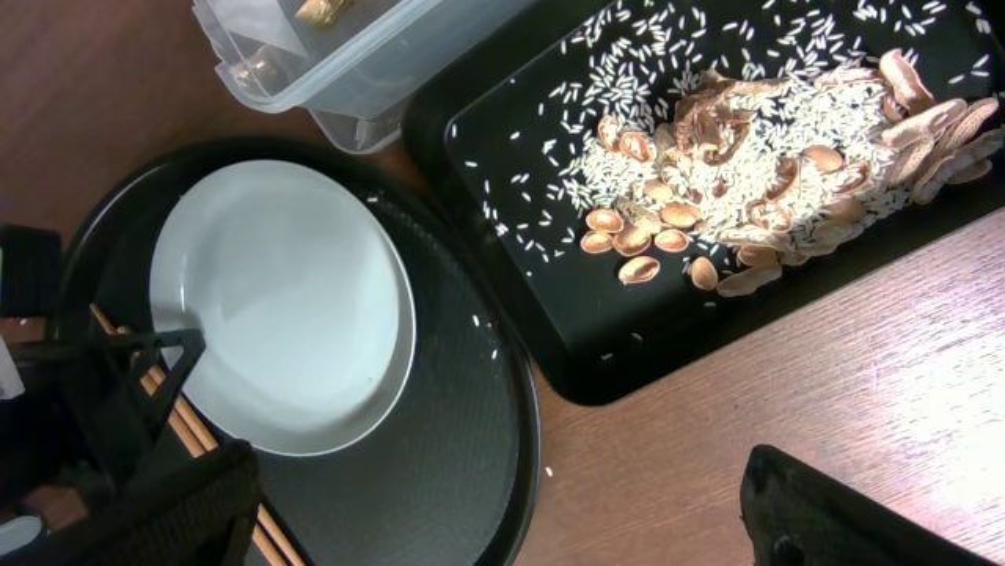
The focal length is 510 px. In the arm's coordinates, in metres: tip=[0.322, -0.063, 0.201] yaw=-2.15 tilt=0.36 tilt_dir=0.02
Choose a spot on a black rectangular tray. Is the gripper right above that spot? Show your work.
Black rectangular tray: at (581, 316)
Going straight down, the gripper lands at: (574, 296)
Error right in the image ≈ 0.005 m
Error up in the image ≈ -0.012 m
Image right, in the arm's axes = (cos(yaw), sin(yaw)) = (cos(-2.15), sin(-2.15)) = (-0.547, -0.837)
Image up, in the arm's axes = (-sin(yaw), cos(yaw)) = (0.837, -0.547)
Move = error right × image right + error up × image up = 0.005 × (-0.547, -0.837) + (-0.012) × (0.837, -0.547) = (-0.013, 0.002) m
Goal = tip + move = (0.322, -0.063) + (-0.013, 0.002) = (0.309, -0.061) m
Distance to move = √((-0.013)² + 0.002²) = 0.013 m
Lined up (within 0.02 m)? 0.013 < 0.02, so yes
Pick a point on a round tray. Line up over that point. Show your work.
Round tray: at (413, 500)
Going straight down, the gripper lands at: (574, 296)
Error right in the image ≈ -0.102 m
Error up in the image ≈ -0.142 m
Image right, in the arm's axes = (cos(yaw), sin(yaw)) = (cos(-2.15), sin(-2.15)) = (-0.547, -0.837)
Image up, in the arm's axes = (-sin(yaw), cos(yaw)) = (0.837, -0.547)
Move = error right × image right + error up × image up = -0.102 × (-0.547, -0.837) + (-0.142) × (0.837, -0.547) = (-0.063, 0.163) m
Goal = tip + move = (0.322, -0.063) + (-0.063, 0.163) = (0.259, 0.100) m
Distance to move = √((-0.063)² + 0.163²) = 0.175 m
Lined up already (within 0.02 m)? 0.175 ≥ 0.02, so no
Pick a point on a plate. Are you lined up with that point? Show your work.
Plate: at (277, 269)
Going straight down, the gripper lands at: (574, 296)
Error right in the image ≈ -0.192 m
Error up in the image ≈ 0.011 m
Image right, in the arm's axes = (cos(yaw), sin(yaw)) = (cos(-2.15), sin(-2.15)) = (-0.547, -0.837)
Image up, in the arm's axes = (-sin(yaw), cos(yaw)) = (0.837, -0.547)
Move = error right × image right + error up × image up = -0.192 × (-0.547, -0.837) + 0.011 × (0.837, -0.547) = (0.114, 0.155) m
Goal = tip + move = (0.322, -0.063) + (0.114, 0.155) = (0.436, 0.092) m
Distance to move = √(0.114² + 0.155²) = 0.192 m
Lined up (within 0.02 m)? 0.192 ≥ 0.02, so no
